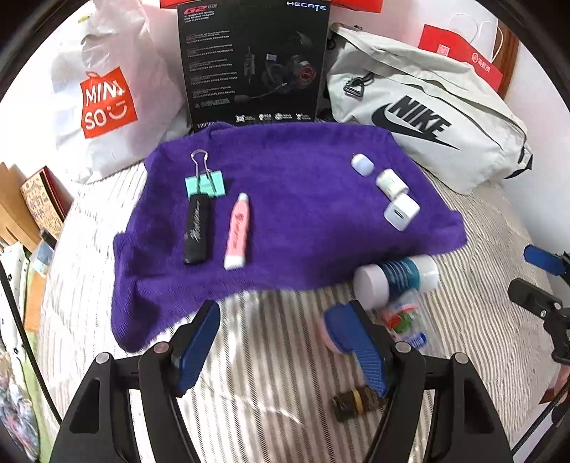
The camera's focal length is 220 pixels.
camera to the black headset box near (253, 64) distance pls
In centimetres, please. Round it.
~23 cm
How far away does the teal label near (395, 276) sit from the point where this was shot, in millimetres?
~154 mm
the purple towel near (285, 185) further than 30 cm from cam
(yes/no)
no
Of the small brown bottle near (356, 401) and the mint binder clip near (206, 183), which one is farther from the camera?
the mint binder clip
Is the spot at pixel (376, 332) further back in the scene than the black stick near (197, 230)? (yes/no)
no
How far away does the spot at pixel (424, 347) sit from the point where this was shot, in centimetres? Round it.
~12 cm
